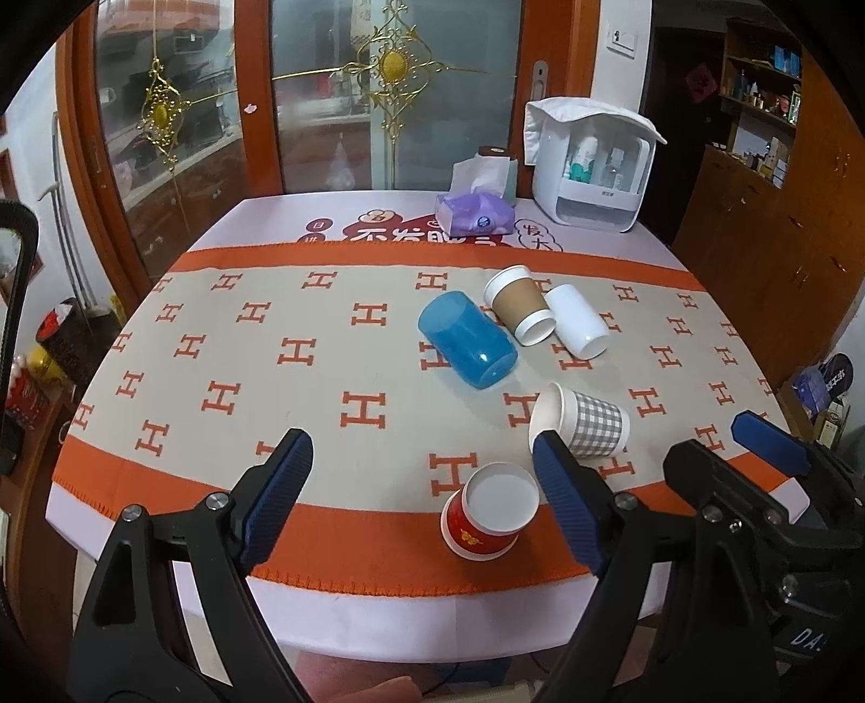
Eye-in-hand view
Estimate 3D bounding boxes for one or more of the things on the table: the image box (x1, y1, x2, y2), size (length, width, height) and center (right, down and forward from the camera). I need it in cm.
red paper cup: [441, 462, 540, 561]; [6.3, 6.0, 7.7]; [4.1, 13.1, 23.8] cm
blue plastic cup: [418, 291, 518, 389]; [10.9, 5.4, 6.2]; [3.6, -0.6, 37.3] cm

